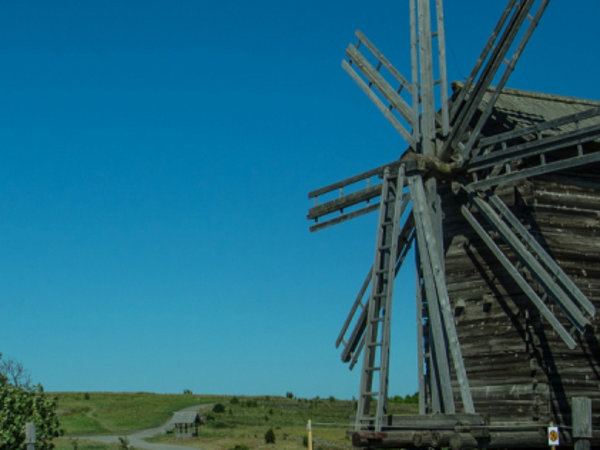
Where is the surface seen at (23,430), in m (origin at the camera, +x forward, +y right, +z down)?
(21.41, -6.88, 5.13)

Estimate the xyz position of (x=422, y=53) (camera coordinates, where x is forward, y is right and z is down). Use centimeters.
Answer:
(2297, 318, -449)

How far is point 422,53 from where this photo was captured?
75.4ft

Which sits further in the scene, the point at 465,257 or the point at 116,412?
the point at 116,412

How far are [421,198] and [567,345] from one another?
4.77 m

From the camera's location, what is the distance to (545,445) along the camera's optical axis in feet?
65.7

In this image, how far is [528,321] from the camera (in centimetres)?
2069

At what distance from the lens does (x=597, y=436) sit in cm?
2029

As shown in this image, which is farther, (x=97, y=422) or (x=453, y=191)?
(x=97, y=422)

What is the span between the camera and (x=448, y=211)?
2309 cm

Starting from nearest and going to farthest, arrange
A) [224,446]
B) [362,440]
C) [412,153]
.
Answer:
[362,440], [412,153], [224,446]

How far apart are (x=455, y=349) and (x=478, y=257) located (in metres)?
3.31

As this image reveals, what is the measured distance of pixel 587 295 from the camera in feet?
69.2

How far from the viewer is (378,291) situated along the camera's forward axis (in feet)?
67.8

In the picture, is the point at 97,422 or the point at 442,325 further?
the point at 97,422

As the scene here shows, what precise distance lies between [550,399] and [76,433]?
45228mm

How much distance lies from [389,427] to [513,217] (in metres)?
5.59

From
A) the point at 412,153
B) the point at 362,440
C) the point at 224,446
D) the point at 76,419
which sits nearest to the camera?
the point at 362,440

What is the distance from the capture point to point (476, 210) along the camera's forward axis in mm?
21726

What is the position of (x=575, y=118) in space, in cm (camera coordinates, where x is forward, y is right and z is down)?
(1913, 586, -228)

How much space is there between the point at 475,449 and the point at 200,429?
44794 mm

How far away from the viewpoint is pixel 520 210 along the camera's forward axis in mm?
21091

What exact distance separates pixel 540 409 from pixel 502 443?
1.25 metres
